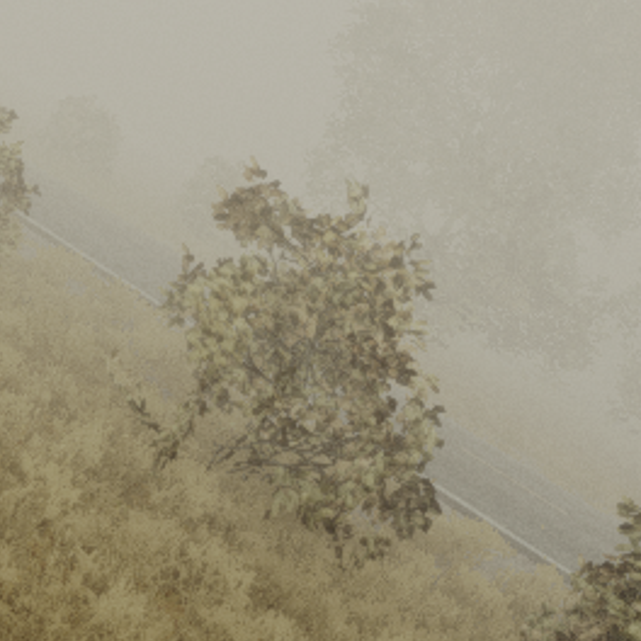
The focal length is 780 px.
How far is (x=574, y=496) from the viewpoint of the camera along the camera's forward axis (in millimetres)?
19923

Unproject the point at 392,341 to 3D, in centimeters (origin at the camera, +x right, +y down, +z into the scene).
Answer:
(67, 14, 807)

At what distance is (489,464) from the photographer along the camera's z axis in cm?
1710

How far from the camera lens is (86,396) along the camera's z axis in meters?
8.15

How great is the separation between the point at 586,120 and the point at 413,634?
26.1 metres

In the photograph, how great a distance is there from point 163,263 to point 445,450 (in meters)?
7.65

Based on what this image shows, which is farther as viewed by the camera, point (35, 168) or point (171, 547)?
point (35, 168)

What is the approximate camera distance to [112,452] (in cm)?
738

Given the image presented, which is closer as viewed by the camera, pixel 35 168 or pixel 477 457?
pixel 477 457

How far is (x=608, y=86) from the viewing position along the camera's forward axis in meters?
25.5

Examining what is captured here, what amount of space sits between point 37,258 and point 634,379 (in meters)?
27.0

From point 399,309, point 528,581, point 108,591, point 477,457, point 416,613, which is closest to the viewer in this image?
point 108,591

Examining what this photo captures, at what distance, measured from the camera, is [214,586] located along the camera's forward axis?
21.5 ft

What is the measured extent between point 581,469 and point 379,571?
53.9 feet

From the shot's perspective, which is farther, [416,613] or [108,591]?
[416,613]

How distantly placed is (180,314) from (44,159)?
20791 mm

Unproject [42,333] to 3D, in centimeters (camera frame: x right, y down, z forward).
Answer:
(-337, 13, 916)

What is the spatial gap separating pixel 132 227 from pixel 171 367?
12.4 meters

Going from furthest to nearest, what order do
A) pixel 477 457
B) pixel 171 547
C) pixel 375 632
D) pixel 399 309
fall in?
pixel 477 457 > pixel 399 309 > pixel 375 632 > pixel 171 547

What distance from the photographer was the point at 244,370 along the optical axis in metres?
8.73

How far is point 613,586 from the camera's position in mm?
7911
